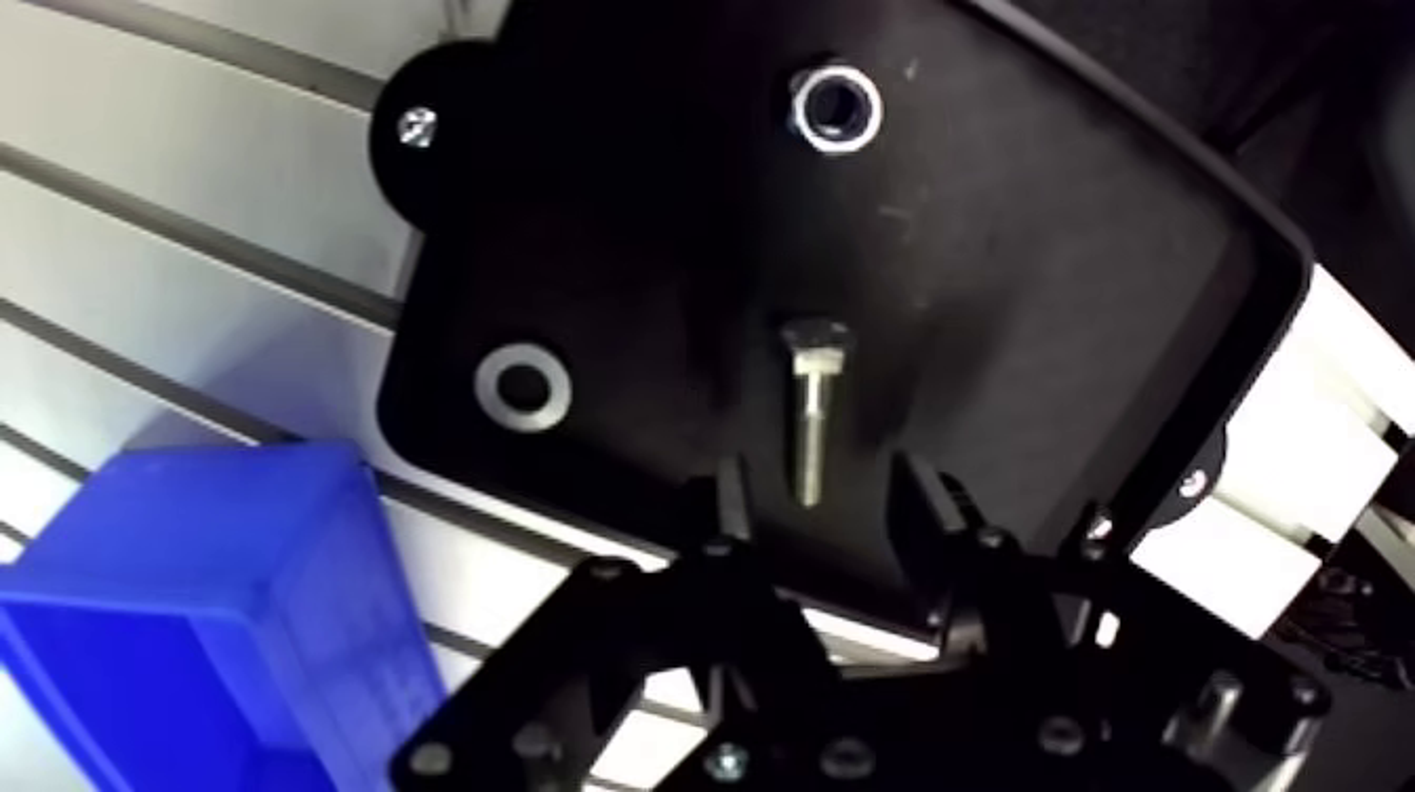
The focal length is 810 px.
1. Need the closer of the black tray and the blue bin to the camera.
The black tray.
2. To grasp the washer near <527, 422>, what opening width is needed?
Approximately 2.3 cm.
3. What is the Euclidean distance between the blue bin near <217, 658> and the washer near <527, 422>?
Approximately 16.7 cm.
